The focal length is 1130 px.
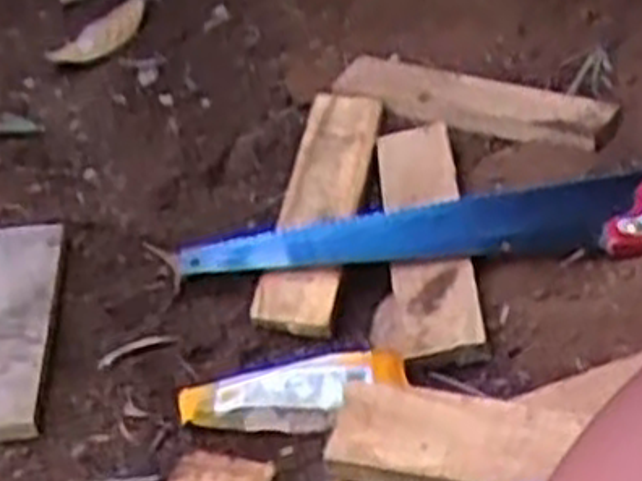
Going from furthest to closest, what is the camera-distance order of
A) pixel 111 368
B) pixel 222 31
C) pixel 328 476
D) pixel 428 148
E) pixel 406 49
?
pixel 222 31 > pixel 406 49 > pixel 428 148 > pixel 111 368 > pixel 328 476

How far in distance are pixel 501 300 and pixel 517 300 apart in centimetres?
1.2

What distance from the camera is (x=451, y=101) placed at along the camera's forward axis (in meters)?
0.962

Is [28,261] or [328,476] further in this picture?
[28,261]

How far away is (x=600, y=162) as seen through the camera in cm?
89.2

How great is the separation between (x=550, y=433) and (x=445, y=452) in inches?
2.52

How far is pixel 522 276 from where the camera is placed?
0.822 m

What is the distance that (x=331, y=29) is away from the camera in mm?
1091

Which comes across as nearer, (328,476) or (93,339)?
(328,476)

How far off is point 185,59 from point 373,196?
32.1 centimetres

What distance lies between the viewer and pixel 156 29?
1193 mm

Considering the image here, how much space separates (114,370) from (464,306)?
26.1cm

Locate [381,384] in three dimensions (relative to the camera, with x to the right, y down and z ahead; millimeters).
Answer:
(40, 95, 747)

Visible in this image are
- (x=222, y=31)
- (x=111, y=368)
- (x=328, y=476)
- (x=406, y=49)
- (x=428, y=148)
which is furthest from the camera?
(x=222, y=31)

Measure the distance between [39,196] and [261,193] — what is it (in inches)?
8.29

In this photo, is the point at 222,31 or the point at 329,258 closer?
the point at 329,258

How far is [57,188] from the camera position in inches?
41.33

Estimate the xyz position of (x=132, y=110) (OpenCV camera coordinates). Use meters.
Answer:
(-0.189, -0.130, 1.130)

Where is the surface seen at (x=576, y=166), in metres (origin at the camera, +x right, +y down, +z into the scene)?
(0.202, -0.059, 0.895)

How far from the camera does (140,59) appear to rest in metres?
1.167

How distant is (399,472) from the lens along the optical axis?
697 millimetres

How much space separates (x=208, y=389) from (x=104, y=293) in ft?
0.576

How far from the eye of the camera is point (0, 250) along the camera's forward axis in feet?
3.062
